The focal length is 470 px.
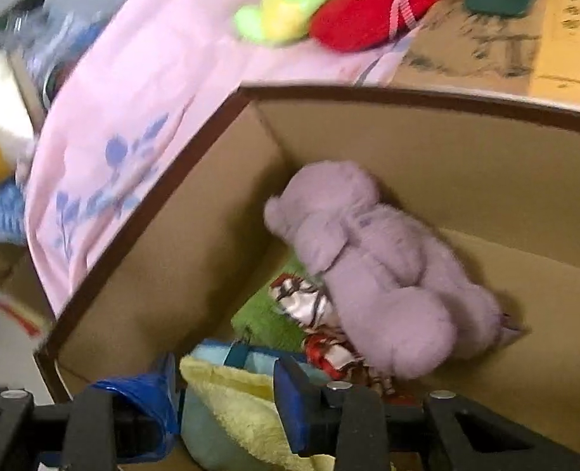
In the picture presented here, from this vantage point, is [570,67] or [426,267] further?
[570,67]

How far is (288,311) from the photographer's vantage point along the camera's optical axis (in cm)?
21.8

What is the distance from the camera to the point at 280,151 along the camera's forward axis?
31.0 centimetres

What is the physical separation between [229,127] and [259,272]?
10.1 cm

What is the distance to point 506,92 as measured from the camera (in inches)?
12.65

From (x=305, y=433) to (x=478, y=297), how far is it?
149mm

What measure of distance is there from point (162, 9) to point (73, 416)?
23.76 inches

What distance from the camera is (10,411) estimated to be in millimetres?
76

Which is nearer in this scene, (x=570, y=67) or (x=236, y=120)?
(x=236, y=120)

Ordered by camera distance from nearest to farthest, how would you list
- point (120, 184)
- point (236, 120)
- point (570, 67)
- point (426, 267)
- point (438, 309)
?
point (438, 309)
point (426, 267)
point (236, 120)
point (570, 67)
point (120, 184)

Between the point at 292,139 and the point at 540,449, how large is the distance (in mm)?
244

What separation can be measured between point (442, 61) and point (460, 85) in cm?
4.0

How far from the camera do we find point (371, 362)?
20.4 centimetres

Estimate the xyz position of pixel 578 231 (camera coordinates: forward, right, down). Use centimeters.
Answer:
(21.2, 15.0, -0.4)

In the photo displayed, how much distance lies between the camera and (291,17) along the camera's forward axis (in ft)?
1.528

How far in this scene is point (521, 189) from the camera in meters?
0.217

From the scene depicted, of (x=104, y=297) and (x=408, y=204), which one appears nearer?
(x=104, y=297)

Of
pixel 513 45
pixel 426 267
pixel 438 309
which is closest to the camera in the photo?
pixel 438 309

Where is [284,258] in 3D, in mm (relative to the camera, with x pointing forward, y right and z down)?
(321, -3, 16)

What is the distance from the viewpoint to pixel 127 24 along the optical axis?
569 mm

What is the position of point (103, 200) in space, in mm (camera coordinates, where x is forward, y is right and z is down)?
(464, -193, -38)

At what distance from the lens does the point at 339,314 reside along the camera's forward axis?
220 millimetres

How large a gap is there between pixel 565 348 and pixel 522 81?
0.209 m
